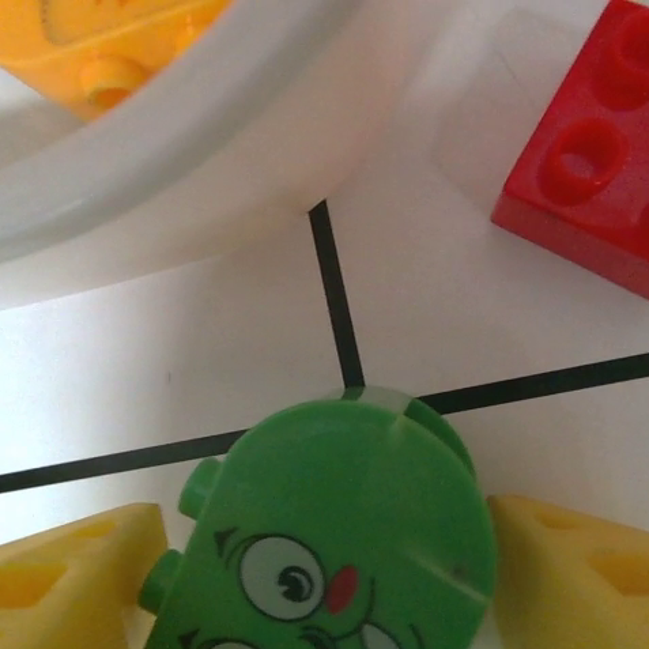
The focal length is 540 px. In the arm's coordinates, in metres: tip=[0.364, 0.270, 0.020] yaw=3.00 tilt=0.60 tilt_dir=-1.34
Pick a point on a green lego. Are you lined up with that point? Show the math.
Green lego: pixel (342, 538)
Where the gripper would land, going straight down: (321, 530)
Gap right in the image: about 0.007 m
Gap up in the image: about 0.004 m
Image right, in the arm's axes = (cos(yaw), sin(yaw)) = (cos(3.00), sin(3.00)) = (-0.990, 0.141)
Image up, in the arm's axes = (-sin(yaw), cos(yaw)) = (-0.141, -0.990)
Move = gap right * image right + gap up * image up = 0.007 * (-0.990, 0.141) + 0.004 * (-0.141, -0.990) = (-0.007, -0.003) m
Target = tip + move = (0.364, 0.270) + (-0.007, -0.003) = (0.357, 0.267) m
Length of the move = sqrt((-0.007)^2 + (-0.003)^2) = 0.008 m
Lined up (within 0.02 m)? 0.008 < 0.02, so yes
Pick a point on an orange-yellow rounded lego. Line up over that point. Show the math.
Orange-yellow rounded lego: pixel (85, 53)
Where the gripper would land, going straight down: (321, 530)
Gap right in the image: about -0.028 m
Gap up in the image: about 0.074 m
Image right, in the arm's axes = (cos(yaw), sin(yaw)) = (cos(3.00), sin(3.00)) = (-0.990, 0.141)
Image up, in the arm's axes = (-sin(yaw), cos(yaw)) = (-0.141, -0.990)
Move = gap right * image right + gap up * image up = -0.028 * (-0.990, 0.141) + 0.074 * (-0.141, -0.990) = (0.017, -0.077) m
Target = tip + move = (0.364, 0.270) + (0.017, -0.077) = (0.381, 0.193) m
Length of the move = sqrt(0.017^2 + (-0.077)^2) = 0.079 m
Lined up to begin with (within 0.02 m)? 0.079 >= 0.02, so no
